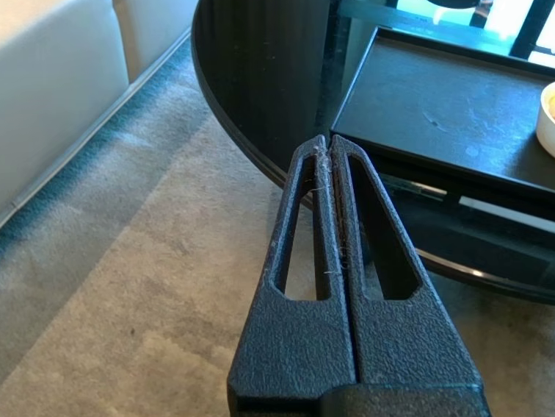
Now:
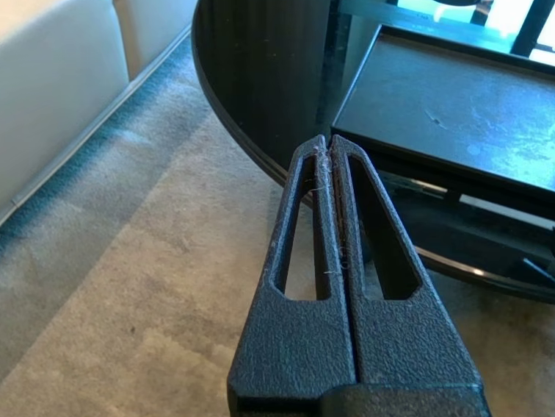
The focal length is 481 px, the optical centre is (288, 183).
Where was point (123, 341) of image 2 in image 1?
[123, 343]
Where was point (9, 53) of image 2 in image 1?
[9, 55]
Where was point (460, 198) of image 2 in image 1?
[459, 199]
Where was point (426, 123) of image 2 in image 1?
[424, 125]
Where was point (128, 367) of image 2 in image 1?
[128, 369]
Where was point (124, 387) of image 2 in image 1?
[124, 389]
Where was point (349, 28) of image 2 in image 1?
[349, 31]
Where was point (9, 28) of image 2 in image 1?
[10, 31]
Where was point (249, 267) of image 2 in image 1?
[249, 269]
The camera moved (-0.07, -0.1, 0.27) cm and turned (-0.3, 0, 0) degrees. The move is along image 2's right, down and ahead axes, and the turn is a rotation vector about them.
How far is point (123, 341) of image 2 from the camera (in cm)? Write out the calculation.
Match in image 1: (123, 343)
Lens distortion: small
Without the rotation = (123, 343) rotated by (0.3, 0, 0) degrees = (123, 340)
Parallax in y = 340 - 341 = -1 px, too small to triangulate
Estimated depth ~ 84.3 cm
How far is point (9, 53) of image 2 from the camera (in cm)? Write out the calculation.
Match in image 1: (9, 55)
Lens distortion: small
Without the rotation = (9, 55) rotated by (0.3, 0, 0) degrees = (9, 52)
Parallax in y = 52 - 53 = -1 px, too small to triangulate
Estimated depth ~ 73.3 cm
